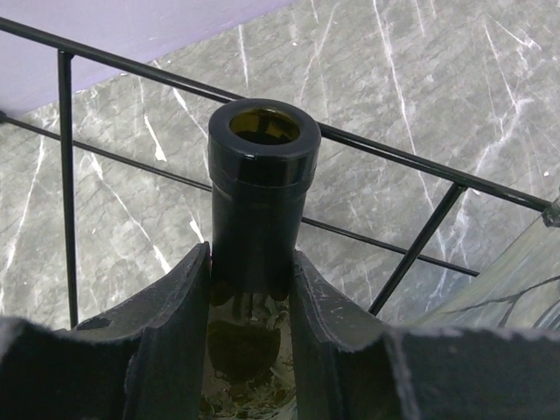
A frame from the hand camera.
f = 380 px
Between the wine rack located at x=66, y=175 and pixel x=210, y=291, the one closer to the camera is pixel x=210, y=291.
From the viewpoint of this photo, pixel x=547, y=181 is 38.2 cm away.
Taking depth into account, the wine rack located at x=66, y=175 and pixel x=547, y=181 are 42.3 cm apart.
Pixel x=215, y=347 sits 14.3 cm from the camera.
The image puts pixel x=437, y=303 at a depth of 35.4 cm.
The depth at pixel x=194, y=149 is 35.6 cm.
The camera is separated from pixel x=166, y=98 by 36.1 cm.
